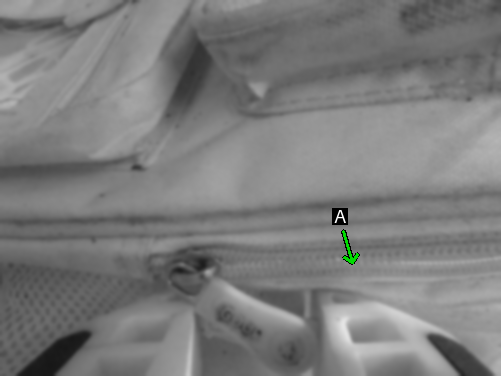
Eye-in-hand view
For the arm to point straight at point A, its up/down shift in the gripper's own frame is twenty-six millimetres up.
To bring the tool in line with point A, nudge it right.
